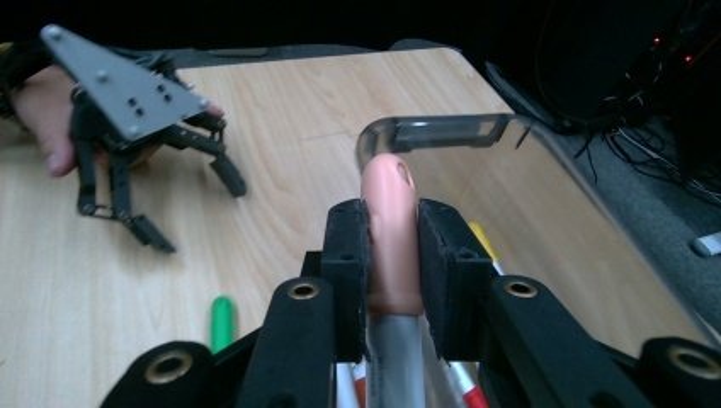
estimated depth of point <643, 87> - 1563 millimeters
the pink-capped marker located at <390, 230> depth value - 99 millimeters
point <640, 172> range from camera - 1560 millimeters
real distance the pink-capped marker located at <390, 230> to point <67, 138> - 285 millimeters
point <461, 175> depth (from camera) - 328 millimeters
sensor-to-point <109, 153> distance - 277 millimeters
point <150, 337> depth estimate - 270 millimeters
